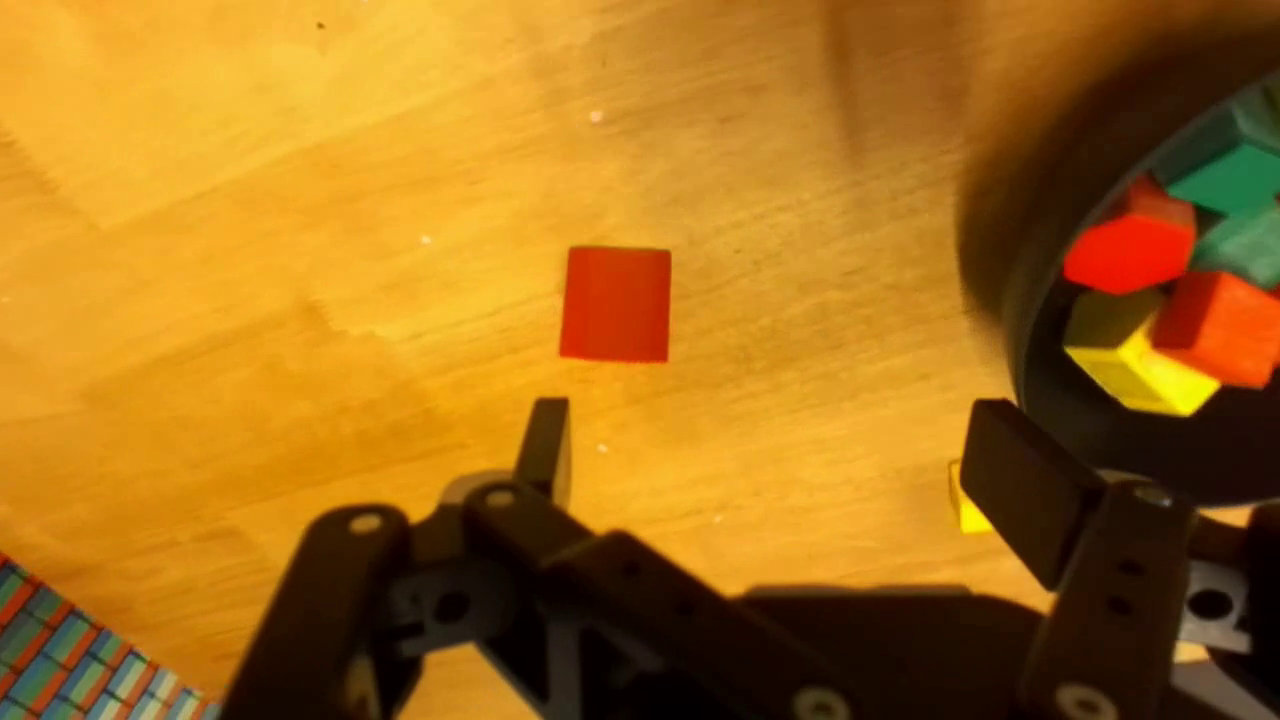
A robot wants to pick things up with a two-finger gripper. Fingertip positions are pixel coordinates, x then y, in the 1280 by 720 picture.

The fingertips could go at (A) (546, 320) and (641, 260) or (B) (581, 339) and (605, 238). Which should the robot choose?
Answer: B

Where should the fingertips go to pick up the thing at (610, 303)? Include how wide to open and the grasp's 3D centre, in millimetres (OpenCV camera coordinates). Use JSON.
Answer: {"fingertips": [[519, 303], [718, 290]], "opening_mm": 79, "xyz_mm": [-10, -26, 288]}

